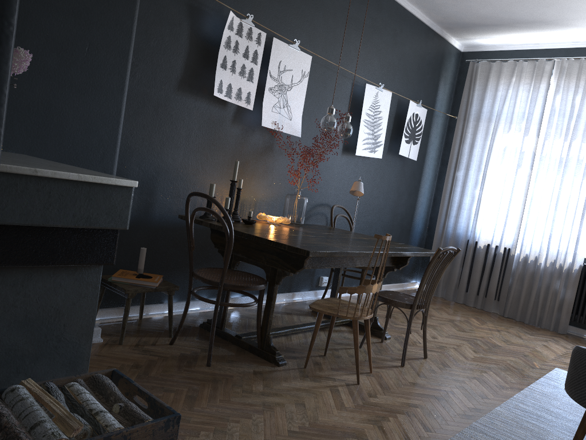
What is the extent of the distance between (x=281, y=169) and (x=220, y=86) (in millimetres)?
979

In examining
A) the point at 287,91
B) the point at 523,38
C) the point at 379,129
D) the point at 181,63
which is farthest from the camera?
the point at 523,38

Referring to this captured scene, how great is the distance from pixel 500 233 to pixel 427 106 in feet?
5.40

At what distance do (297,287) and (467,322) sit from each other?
173 centimetres

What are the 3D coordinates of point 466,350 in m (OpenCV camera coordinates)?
(1.35, 0.95, 3.94)

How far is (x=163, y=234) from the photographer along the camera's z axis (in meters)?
3.42

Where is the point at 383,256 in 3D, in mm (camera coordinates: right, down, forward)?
(545, 173, 3049)

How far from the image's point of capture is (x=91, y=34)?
98.9 inches

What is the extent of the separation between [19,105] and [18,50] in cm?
53

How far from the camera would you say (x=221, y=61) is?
11.1 ft

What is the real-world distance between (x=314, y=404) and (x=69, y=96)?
1.93 metres

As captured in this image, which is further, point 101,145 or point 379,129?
point 379,129

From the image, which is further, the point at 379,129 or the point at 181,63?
the point at 379,129

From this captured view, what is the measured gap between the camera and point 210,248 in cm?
375

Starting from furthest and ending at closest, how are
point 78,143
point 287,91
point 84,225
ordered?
point 287,91 → point 78,143 → point 84,225

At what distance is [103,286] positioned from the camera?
3.03 metres

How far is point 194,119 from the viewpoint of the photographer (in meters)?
3.43

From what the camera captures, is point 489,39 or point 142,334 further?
point 489,39

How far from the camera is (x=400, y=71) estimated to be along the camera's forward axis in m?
5.23

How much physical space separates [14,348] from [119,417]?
42cm

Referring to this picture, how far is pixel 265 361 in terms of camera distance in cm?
297

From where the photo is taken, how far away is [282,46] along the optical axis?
378cm

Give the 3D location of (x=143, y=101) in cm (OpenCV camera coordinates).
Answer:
(-92, -78, 312)
